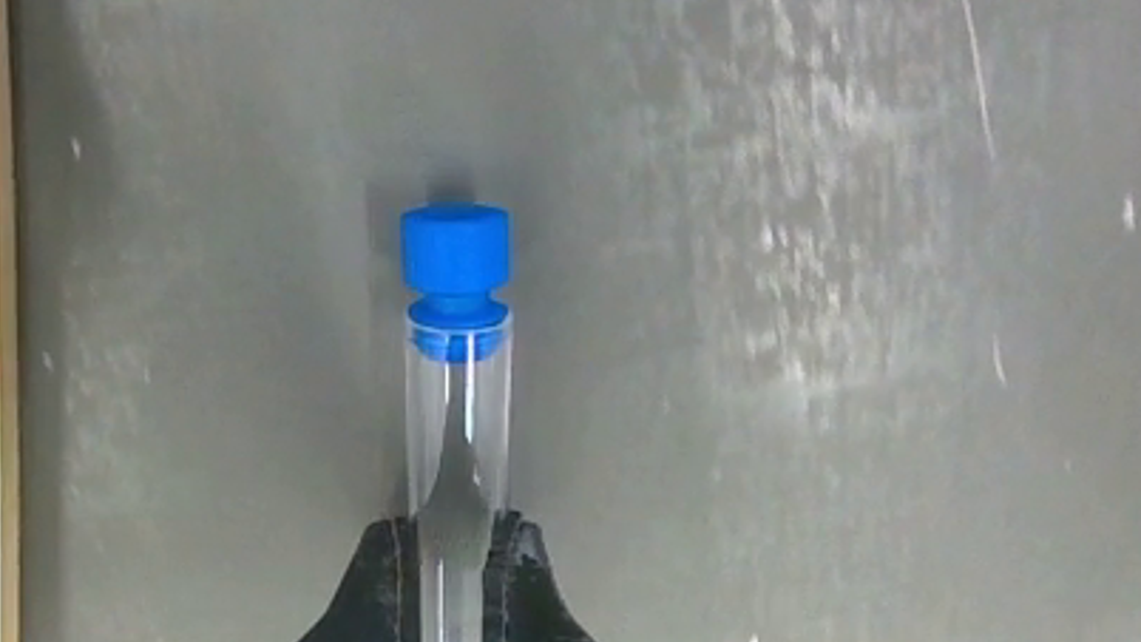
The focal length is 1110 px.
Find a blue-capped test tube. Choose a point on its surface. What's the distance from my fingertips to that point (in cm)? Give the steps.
Where the fingertips would meet: pixel (461, 551), depth ≈ 14.9 cm
Blue-capped test tube: pixel (455, 242), depth ≈ 12.6 cm
Ahead = object depth - fingertip depth = 12.6 - 14.9 = -2.3 cm
Right of the fingertips ≈ -0.1 cm
Down from the fingertips ≈ -3.8 cm
Straight-line distance = √(ahead² + right² + down²) = √((-2.3)² + (-0.1)² + (-3.8)²) = 4.4 cm
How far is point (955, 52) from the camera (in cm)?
13.3
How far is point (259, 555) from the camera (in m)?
0.16
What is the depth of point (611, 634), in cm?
16.4
